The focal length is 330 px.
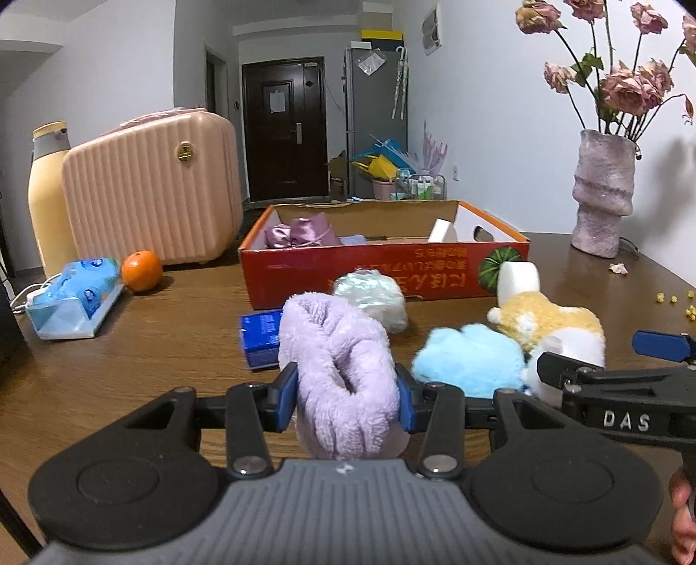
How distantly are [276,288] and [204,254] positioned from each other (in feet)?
0.622

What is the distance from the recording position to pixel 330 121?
4207mm

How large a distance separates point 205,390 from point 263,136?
4.721 m

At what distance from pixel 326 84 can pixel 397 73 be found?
6.221 ft

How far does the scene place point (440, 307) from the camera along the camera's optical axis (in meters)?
0.348

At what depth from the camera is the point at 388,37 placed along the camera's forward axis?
237.2 cm

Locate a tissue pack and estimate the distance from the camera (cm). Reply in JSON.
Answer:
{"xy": [73, 296], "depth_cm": 27.5}

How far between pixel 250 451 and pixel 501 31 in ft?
5.224

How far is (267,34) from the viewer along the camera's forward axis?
3.420 metres

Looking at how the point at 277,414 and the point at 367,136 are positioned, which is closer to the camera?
the point at 277,414

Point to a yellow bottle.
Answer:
[47,195]

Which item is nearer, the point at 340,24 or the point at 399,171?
the point at 399,171

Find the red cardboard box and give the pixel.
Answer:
(383, 270)

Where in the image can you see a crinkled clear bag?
[373,296]

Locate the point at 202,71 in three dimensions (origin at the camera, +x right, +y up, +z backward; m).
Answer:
(-1.455, 2.212, -2.509)

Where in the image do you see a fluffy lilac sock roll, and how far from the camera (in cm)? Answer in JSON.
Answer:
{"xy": [337, 370], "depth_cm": 14.2}

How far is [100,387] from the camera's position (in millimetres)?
229

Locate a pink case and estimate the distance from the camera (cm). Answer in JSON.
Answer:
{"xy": [152, 191], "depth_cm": 40.1}

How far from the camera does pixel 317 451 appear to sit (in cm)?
11.9

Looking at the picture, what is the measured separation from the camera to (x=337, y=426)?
0.110 metres

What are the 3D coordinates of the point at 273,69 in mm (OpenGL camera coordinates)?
(-1028, 3133, -3758)

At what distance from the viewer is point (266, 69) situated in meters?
3.746

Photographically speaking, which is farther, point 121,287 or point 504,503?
point 121,287
